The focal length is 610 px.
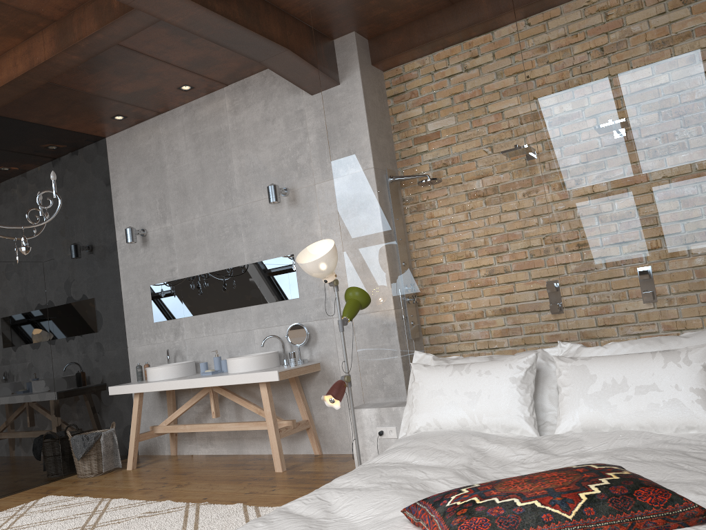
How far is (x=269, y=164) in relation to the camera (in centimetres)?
539

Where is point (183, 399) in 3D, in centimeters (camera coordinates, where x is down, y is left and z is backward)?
(130, 165, -594)

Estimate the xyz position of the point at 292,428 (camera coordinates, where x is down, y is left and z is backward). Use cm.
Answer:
(131, 48, -490)

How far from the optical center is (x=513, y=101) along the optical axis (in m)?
3.62

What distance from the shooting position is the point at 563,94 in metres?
3.47

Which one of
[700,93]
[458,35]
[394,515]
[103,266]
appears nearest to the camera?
[394,515]

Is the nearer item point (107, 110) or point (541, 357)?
point (541, 357)

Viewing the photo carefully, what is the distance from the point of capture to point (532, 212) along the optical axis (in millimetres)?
3556

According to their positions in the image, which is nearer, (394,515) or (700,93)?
(394,515)

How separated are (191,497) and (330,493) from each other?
222 centimetres

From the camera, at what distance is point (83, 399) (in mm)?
5857

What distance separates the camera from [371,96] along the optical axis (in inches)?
162

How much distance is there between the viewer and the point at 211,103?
5.77 meters

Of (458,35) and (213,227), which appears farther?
(213,227)

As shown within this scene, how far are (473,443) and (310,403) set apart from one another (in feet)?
8.25

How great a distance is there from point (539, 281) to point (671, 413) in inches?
43.7

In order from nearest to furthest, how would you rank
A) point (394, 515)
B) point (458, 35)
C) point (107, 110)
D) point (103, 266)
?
point (394, 515), point (458, 35), point (107, 110), point (103, 266)

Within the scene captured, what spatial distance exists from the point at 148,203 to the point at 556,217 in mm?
4250

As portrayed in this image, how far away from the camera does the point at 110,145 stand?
21.4 ft

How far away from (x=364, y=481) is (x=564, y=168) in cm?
207

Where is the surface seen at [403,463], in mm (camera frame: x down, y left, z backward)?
(905, -231, -2793)

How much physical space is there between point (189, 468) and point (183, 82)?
3379 mm

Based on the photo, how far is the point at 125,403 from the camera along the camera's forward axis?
6250mm
